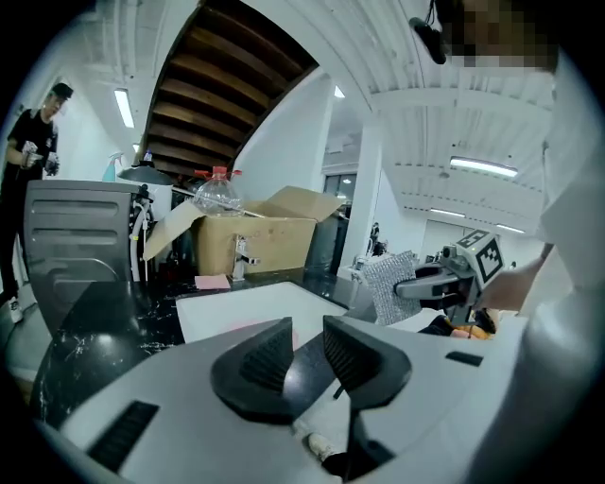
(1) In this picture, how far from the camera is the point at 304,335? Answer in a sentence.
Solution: Relative to the camera, the point at 304,335 sits at a depth of 30.1 centimeters.
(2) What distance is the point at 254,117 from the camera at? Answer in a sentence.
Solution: The point at 254,117 lies at roughly 136.9 centimeters from the camera.
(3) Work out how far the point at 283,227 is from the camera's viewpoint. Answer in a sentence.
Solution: From where the picture was taken, the point at 283,227 is about 64.4 centimeters away.
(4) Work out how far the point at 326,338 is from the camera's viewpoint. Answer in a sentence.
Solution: Judging by eye, the point at 326,338 is 10.4 centimeters from the camera.
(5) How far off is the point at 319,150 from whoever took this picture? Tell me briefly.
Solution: The point at 319,150 is at a depth of 105.4 centimeters.
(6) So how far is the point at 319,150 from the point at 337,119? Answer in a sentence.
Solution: The direct distance between the point at 319,150 and the point at 337,119 works out to 171.8 centimeters.
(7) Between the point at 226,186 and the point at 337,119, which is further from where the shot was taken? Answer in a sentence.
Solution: Ranking the point at 337,119 and the point at 226,186 by depth, the farther comes out as the point at 337,119.
